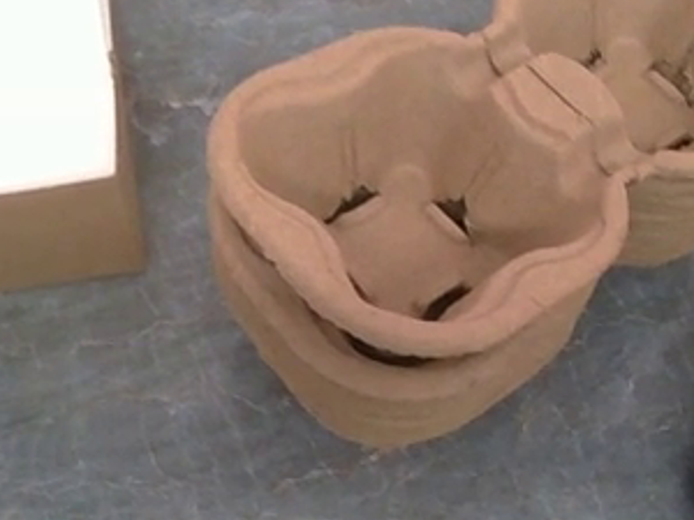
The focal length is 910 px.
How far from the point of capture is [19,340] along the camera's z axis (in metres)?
0.327

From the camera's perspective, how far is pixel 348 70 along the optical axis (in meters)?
0.271

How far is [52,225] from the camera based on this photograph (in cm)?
30.7

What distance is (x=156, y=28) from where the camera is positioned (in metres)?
0.407

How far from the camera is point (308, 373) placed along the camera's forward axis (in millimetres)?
245

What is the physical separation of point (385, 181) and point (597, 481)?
0.419ft

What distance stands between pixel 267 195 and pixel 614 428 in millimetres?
162

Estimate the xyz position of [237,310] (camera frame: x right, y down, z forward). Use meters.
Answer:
(-0.032, 0.015, 0.269)

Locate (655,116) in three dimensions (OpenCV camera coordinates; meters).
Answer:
(0.113, -0.052, 0.329)

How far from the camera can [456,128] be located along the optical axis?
11.30 inches

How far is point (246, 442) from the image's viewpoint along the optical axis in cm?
31.1

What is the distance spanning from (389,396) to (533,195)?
3.13 inches

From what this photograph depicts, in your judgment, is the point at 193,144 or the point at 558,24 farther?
the point at 193,144

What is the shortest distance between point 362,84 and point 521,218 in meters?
0.062

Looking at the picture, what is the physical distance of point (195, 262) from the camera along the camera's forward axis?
1.140ft

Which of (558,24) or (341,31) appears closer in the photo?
(558,24)

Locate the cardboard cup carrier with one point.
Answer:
[452,213]

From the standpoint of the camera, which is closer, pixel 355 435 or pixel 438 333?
pixel 438 333
